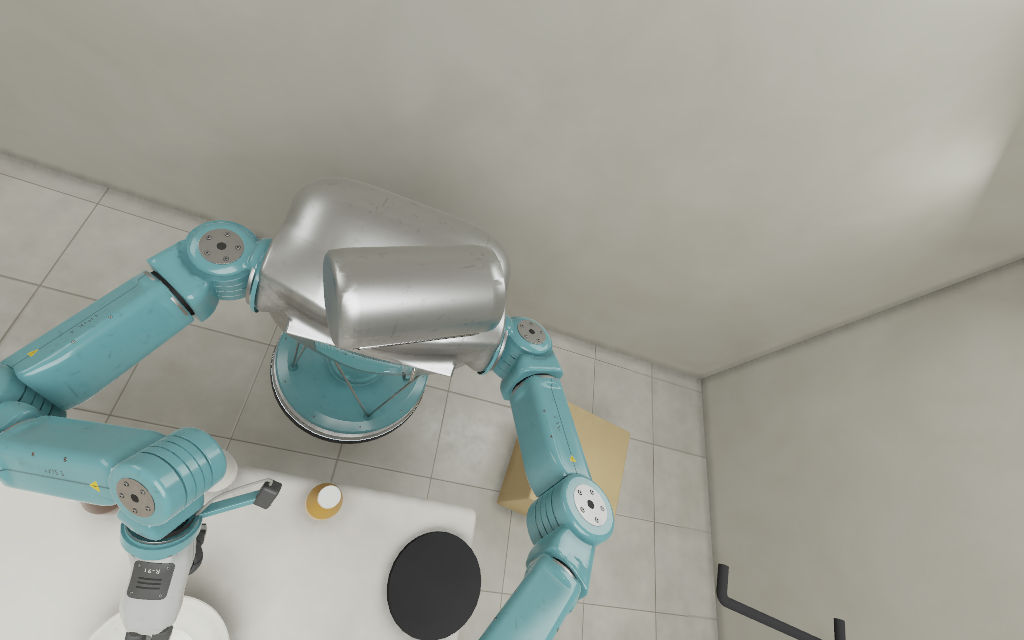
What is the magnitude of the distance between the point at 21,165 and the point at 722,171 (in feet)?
6.971

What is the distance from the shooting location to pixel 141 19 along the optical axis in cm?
102.1

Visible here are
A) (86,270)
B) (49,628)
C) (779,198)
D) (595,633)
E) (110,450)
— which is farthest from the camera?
(595,633)

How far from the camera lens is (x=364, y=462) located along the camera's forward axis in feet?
5.131

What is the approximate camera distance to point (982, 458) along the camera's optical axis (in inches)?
50.20

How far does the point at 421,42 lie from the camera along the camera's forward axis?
0.988 meters

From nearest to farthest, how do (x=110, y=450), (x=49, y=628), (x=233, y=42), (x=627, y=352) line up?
(x=110, y=450)
(x=49, y=628)
(x=233, y=42)
(x=627, y=352)

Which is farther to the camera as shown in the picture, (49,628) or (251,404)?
(251,404)

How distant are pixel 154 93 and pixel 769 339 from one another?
2193 millimetres

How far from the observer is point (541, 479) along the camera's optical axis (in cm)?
66.5

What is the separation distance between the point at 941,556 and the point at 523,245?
4.879 ft

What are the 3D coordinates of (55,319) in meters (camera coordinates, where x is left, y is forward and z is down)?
(1.341, 1.373, -0.001)

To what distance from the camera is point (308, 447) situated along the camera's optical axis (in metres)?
1.513

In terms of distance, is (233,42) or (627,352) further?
(627,352)

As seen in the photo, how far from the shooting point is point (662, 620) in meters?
1.775

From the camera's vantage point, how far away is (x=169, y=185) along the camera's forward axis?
1.518 meters

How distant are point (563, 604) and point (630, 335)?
1.611 meters

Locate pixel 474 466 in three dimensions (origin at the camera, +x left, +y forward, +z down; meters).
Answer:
(0.137, 1.710, 0.536)

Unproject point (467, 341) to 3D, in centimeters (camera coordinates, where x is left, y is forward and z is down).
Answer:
(6.9, 72.7, 3.3)

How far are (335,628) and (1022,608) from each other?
1.575 m

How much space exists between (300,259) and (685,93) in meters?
0.864

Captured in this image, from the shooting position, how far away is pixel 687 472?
2.091 metres

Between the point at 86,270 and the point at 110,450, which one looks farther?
the point at 86,270
